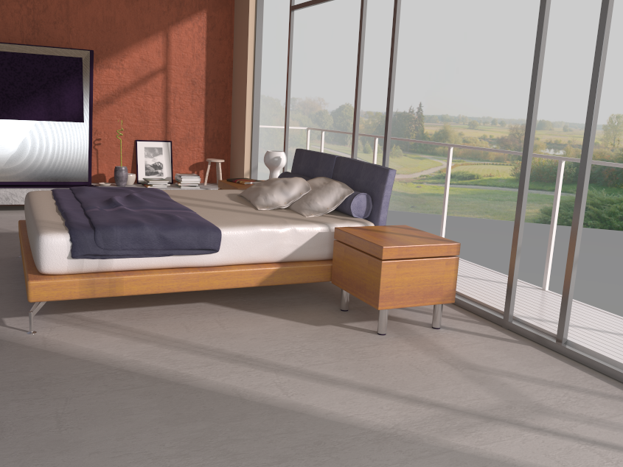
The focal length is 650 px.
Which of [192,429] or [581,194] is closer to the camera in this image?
[192,429]

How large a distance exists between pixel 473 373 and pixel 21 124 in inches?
236

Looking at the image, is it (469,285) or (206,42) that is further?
(206,42)

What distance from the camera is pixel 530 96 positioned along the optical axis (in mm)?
3956

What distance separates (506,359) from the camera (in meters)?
3.68

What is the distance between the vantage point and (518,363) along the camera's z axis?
3.62 meters

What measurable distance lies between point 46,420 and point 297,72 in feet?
77.1

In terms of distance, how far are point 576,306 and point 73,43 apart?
20.8ft

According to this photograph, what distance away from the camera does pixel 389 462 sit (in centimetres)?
252

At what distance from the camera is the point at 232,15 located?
28.1ft

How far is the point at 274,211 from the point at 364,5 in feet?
7.13

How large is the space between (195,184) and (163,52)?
1.71 m

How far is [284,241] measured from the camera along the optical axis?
432cm

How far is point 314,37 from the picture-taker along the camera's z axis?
81.3 feet

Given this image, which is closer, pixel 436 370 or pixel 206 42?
pixel 436 370

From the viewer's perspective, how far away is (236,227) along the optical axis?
419cm

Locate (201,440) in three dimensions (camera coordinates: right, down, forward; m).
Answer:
(-0.44, 0.83, 2.62)

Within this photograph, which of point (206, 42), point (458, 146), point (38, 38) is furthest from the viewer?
point (206, 42)

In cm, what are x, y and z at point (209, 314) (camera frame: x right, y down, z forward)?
(-65, 52, 420)

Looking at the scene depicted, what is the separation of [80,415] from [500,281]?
343 centimetres

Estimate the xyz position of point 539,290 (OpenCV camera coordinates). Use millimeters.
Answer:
(1724, 433, 4923)

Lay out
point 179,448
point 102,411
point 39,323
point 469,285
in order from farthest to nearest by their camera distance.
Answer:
point 469,285, point 39,323, point 102,411, point 179,448

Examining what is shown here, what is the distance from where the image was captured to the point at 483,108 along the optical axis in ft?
77.6
